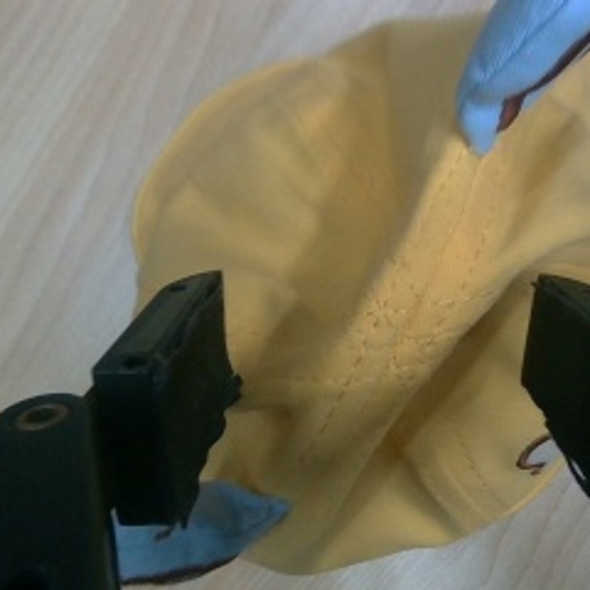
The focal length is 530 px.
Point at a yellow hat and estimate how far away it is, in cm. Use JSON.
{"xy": [387, 306], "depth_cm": 8.8}
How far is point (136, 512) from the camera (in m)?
0.074
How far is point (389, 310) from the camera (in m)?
0.088
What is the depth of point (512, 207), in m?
0.094
